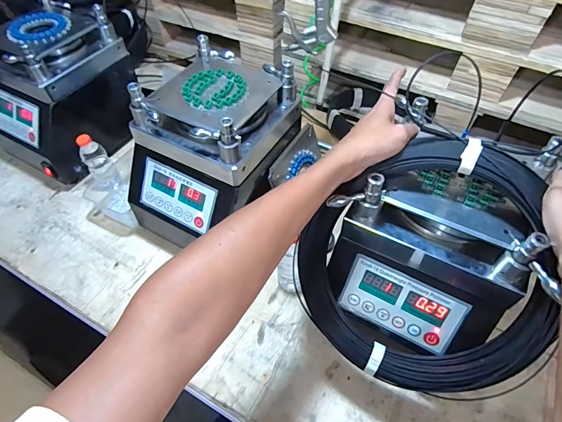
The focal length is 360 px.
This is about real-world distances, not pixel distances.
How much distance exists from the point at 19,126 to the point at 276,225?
0.749 meters

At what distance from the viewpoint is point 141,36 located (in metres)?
1.136

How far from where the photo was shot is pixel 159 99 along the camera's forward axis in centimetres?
58.3

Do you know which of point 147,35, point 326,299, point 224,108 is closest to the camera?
point 326,299

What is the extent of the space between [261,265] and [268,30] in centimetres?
95.6

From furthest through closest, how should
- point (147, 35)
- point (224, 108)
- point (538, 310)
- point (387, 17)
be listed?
point (147, 35) → point (387, 17) → point (224, 108) → point (538, 310)

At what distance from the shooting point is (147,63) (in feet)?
3.898

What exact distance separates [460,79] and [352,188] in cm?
62.1

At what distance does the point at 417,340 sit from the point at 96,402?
0.418 metres

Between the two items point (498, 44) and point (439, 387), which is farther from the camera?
point (498, 44)

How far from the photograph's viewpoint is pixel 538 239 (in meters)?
0.373

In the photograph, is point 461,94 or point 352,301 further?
point 461,94

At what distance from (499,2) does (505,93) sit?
0.199 metres

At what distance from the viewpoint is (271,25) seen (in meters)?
1.054

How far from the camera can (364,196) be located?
44.0cm

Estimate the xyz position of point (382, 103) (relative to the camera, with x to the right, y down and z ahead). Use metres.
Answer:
(0.126, -0.133, 0.457)

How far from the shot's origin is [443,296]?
0.463 m

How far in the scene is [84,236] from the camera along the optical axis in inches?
29.18

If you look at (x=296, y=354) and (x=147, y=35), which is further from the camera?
(x=147, y=35)

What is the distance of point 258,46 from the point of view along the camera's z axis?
1.114 metres

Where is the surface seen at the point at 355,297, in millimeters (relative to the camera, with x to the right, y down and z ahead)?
(106, 125, 512)

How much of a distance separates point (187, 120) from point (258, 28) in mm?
662

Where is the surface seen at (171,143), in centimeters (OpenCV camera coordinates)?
(-17.9, -10.8, 57.9)
